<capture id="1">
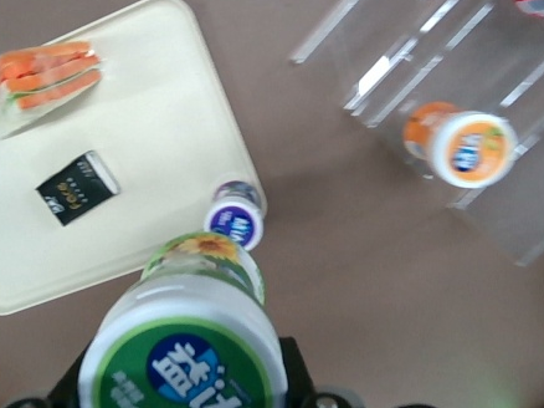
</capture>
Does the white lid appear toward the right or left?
Left
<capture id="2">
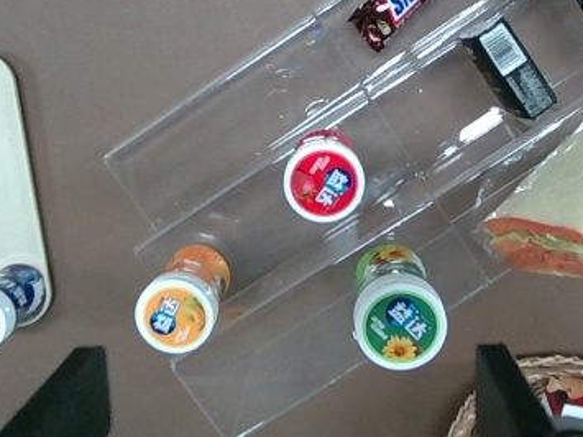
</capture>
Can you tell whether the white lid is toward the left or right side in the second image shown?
Right
